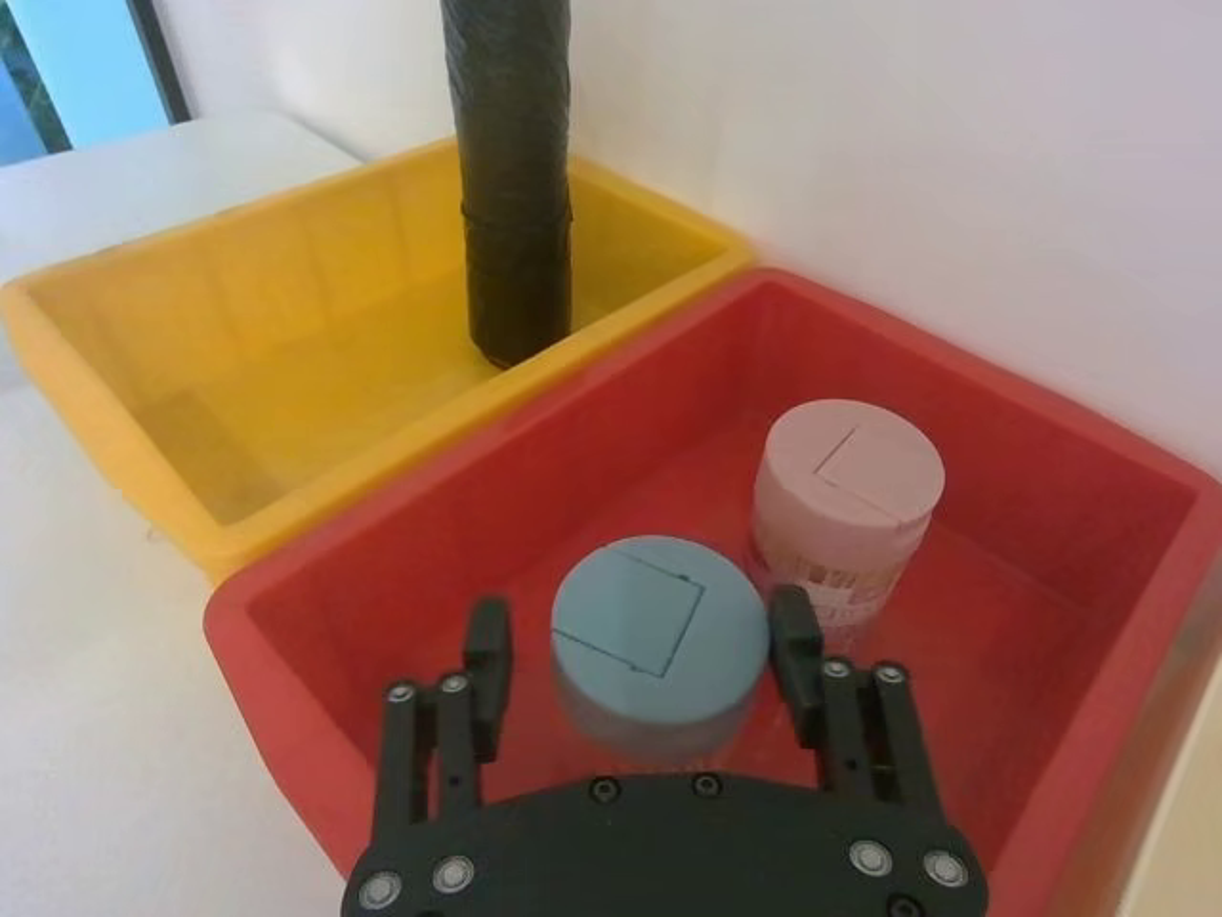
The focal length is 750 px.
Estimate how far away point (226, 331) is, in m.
0.333
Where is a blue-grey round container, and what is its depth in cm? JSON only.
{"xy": [652, 640], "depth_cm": 16.3}
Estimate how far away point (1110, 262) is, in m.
0.226
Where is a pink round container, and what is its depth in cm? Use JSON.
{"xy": [842, 493], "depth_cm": 19.8}
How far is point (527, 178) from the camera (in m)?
0.285
